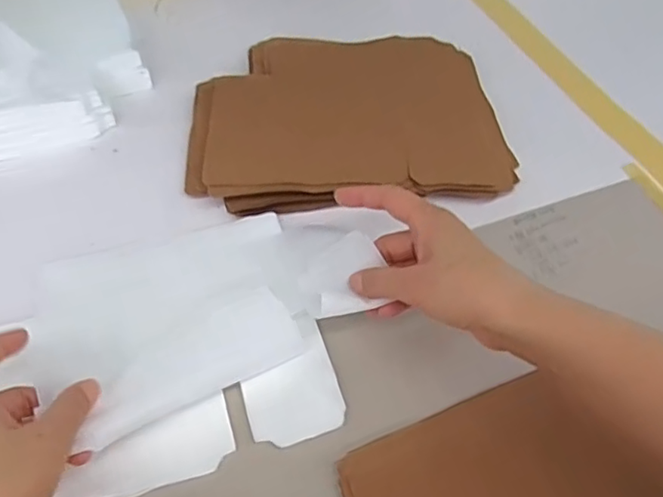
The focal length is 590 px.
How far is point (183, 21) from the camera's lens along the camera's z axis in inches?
25.93

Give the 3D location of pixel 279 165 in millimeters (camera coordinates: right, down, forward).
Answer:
(-44, -70, 495)

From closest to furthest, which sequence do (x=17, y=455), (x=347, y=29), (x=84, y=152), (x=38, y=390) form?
(x=17, y=455)
(x=38, y=390)
(x=84, y=152)
(x=347, y=29)

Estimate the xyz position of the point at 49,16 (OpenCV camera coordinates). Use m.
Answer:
(-0.269, -0.220, 0.563)

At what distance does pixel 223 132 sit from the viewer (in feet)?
1.671

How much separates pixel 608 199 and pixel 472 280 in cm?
23.3

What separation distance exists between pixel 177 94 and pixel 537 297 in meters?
0.406

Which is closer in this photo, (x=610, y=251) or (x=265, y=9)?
(x=610, y=251)

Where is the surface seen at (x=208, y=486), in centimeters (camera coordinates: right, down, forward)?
(-7.3, 14.1, 35.1)

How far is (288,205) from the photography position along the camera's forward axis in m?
0.479

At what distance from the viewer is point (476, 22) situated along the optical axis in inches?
26.84

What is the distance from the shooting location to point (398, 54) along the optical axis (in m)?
0.611

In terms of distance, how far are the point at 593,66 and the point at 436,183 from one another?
18.47 inches

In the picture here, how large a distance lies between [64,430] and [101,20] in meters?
0.431

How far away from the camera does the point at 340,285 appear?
0.403 meters

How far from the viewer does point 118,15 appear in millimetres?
592

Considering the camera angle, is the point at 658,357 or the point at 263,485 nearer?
the point at 658,357

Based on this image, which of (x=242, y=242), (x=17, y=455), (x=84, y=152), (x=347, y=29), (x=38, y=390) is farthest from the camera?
(x=347, y=29)

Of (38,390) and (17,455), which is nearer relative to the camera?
(17,455)

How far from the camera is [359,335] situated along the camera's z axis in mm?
412

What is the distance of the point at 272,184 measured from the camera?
48.6 cm

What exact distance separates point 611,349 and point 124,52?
1.597 feet

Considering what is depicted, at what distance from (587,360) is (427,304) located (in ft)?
0.297
